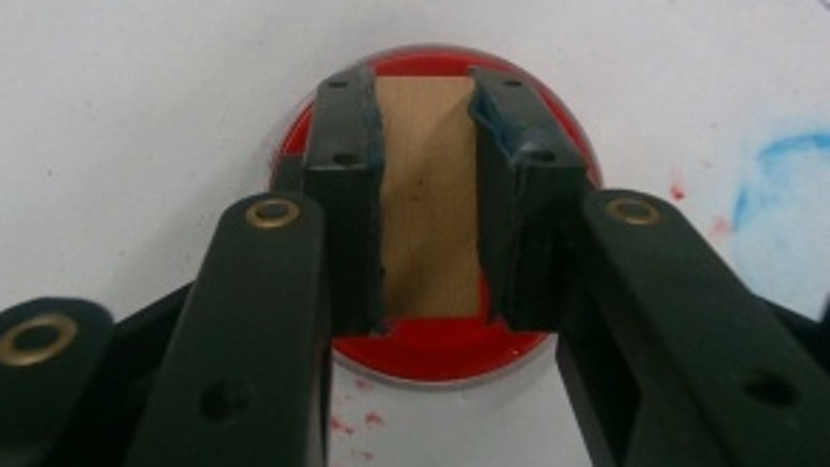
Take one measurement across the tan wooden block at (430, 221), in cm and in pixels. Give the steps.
Real span: about 4.0 cm
Endpoints: (425, 78), (434, 319)
Span in pixels = sqrt((434 - 425)^2 + (319 - 78)^2) = 241 px
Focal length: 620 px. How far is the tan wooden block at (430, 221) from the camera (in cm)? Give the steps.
Depth = focal length * real span / span in pixels = 620 * 4.0 / 241 = 10.3 cm
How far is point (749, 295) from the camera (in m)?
0.064
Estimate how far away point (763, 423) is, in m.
0.049
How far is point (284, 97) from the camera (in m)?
0.163
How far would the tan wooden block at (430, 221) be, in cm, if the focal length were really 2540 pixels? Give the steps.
Depth = focal length * real span / span in pixels = 2540 * 4.0 / 241 = 42.2 cm
